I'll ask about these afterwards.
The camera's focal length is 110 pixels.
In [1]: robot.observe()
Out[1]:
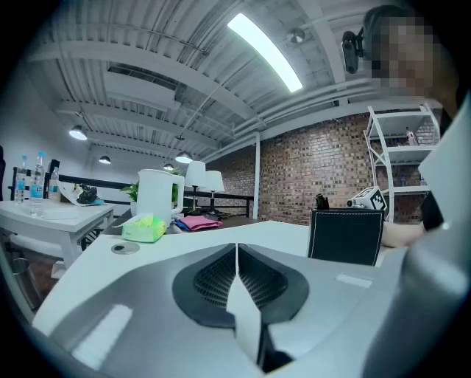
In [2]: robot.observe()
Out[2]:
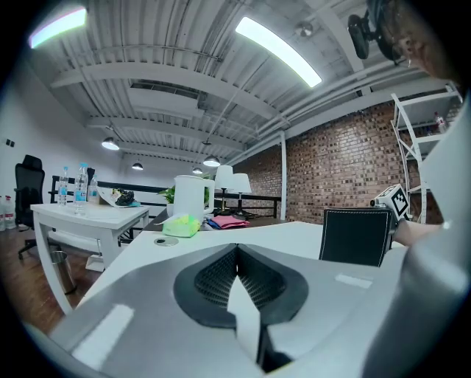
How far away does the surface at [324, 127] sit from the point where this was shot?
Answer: approx. 1.53 metres
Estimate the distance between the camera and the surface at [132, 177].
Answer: approx. 3.76 metres
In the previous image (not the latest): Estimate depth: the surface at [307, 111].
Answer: approx. 1.64 metres
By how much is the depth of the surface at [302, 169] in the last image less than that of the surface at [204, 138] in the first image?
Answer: 1.38 metres
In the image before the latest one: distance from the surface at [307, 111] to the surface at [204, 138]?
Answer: approx. 2.89 metres
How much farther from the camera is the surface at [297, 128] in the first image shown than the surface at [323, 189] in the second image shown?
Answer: 0.27 metres
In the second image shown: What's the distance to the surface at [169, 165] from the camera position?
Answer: approx. 4.47 metres
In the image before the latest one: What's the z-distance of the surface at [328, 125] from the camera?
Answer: approx. 1.40 metres
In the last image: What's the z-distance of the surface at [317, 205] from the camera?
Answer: approx. 1.61 metres
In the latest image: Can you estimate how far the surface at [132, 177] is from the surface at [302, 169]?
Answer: approx. 6.00 metres
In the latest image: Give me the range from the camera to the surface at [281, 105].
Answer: approx. 1.91 metres
